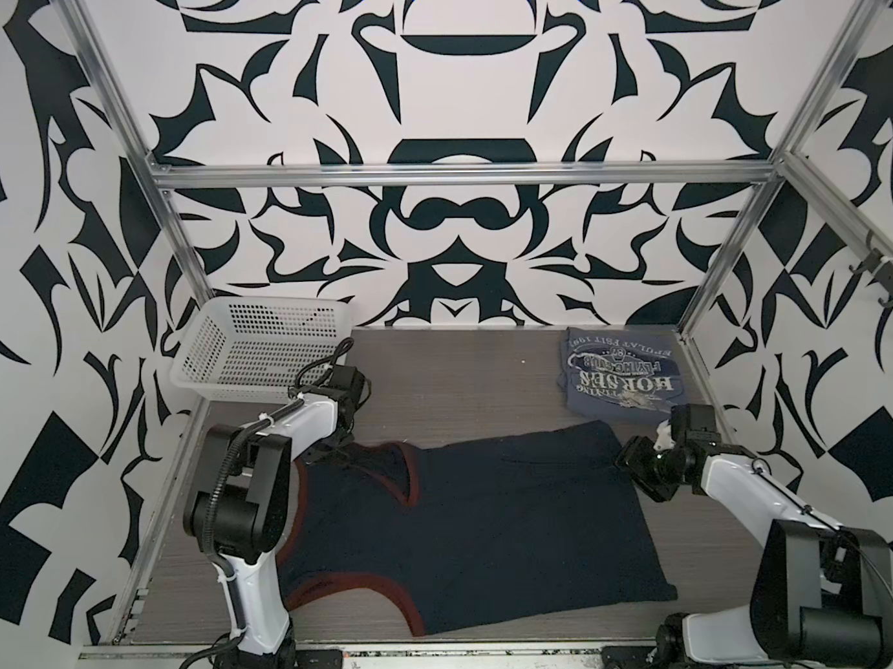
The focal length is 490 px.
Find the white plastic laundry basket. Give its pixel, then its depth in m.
(258, 351), 1.181 m
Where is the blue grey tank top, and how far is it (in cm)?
(613, 373), 111.5 cm
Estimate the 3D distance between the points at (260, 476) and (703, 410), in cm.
63.1
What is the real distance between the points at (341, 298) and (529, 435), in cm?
56.7
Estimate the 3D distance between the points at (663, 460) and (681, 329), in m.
0.602
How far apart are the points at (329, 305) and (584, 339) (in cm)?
61.1
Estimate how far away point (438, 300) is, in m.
1.224
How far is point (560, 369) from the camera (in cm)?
114.8
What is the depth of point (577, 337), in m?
1.164
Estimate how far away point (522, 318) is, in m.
1.262
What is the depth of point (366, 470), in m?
0.947
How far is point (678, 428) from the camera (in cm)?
75.9
